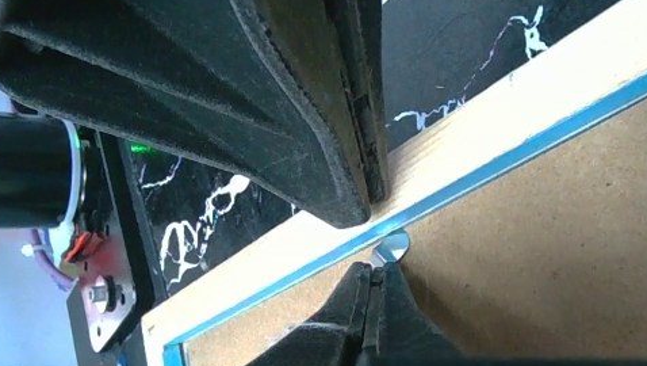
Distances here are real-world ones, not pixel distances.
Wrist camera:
the point at (288, 79) distance from the point at (218, 67)	0.021 m.
farthest of the point at (569, 99) and the point at (316, 35)	The point at (569, 99).
the point at (60, 172) depth	0.329 m.
the point at (218, 67) depth (from camera)	0.104 m.
closer: the point at (638, 222) or the point at (494, 285)	The point at (638, 222).
the point at (288, 79) depth (from camera)	0.087 m.
